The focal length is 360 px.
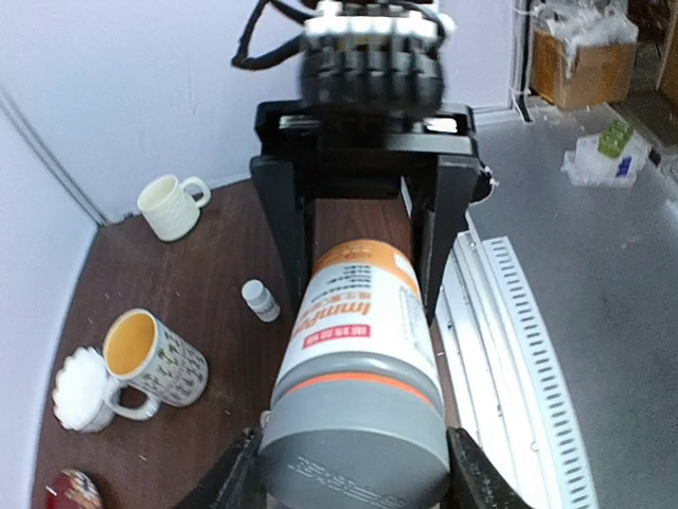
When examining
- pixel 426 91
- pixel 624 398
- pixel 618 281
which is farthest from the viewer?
pixel 618 281

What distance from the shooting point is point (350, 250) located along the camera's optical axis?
0.149 metres

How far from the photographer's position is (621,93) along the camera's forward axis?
1.919 ft

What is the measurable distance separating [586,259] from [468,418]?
0.897 feet

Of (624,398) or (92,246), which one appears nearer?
(624,398)

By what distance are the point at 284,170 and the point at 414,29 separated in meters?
0.088

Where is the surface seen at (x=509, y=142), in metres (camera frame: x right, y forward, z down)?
(0.293, 0.584, -0.224)

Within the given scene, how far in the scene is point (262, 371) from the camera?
433 mm

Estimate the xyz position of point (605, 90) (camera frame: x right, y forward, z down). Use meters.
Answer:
(0.561, 0.578, -0.381)

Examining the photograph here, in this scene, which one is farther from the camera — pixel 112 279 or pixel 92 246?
pixel 92 246

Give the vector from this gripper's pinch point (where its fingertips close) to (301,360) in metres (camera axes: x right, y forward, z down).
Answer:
(-0.014, 0.003, -0.027)

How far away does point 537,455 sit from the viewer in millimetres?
303

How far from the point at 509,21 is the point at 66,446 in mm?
1067

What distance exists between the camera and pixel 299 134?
0.505 feet

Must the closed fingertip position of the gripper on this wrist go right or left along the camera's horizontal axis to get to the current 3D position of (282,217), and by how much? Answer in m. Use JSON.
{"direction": "left", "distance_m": 0.030}

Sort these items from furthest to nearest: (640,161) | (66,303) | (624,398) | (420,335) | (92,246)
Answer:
(92,246)
(66,303)
(640,161)
(624,398)
(420,335)

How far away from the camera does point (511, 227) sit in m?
0.477

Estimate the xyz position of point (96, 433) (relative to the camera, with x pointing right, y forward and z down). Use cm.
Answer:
(-39.0, 41.6, 26.0)

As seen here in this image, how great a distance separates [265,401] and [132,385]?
0.162m

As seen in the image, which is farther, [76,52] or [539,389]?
[76,52]

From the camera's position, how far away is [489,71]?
59.4 centimetres

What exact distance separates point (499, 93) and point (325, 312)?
711mm

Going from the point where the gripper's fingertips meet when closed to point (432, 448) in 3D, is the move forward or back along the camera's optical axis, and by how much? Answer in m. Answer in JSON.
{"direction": "back", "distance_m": 0.021}

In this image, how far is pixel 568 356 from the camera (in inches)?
13.97

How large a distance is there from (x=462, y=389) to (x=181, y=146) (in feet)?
2.255

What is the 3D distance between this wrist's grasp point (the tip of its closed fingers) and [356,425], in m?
0.029

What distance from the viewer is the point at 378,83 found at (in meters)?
0.070
